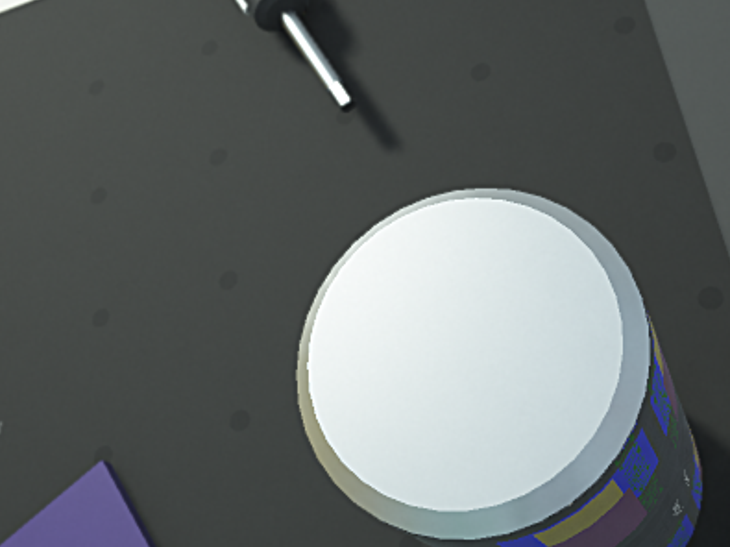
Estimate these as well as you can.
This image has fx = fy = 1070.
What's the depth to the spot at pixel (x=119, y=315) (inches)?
Around 14.7 inches
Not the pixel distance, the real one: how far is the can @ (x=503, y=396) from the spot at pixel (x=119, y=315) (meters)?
Around 0.217 meters
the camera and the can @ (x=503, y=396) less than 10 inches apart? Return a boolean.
True
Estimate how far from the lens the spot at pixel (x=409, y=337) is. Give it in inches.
Around 7.7 inches
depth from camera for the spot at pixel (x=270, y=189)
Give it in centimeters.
Around 37.0 centimeters
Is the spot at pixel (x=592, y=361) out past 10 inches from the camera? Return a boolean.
False
